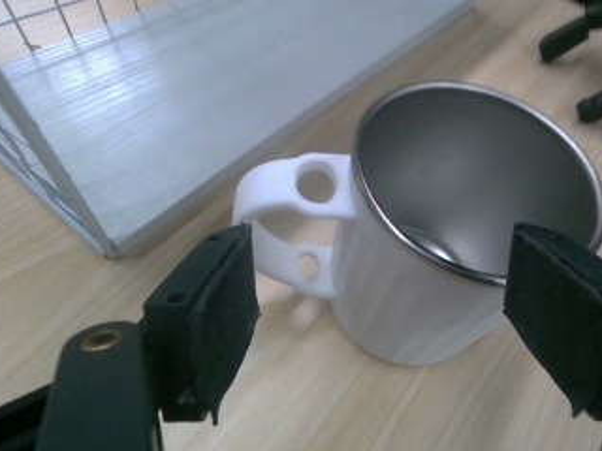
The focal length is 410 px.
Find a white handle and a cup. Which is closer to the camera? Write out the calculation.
White handle: pixel (266, 192), depth ≈ 15.1 cm
Cup: pixel (463, 166), depth ≈ 18.1 cm
Comparison: 15.1 < 18.1
Closer to the camera: white handle
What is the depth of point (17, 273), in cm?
19.2
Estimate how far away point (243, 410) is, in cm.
17.5
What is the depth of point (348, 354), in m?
0.20
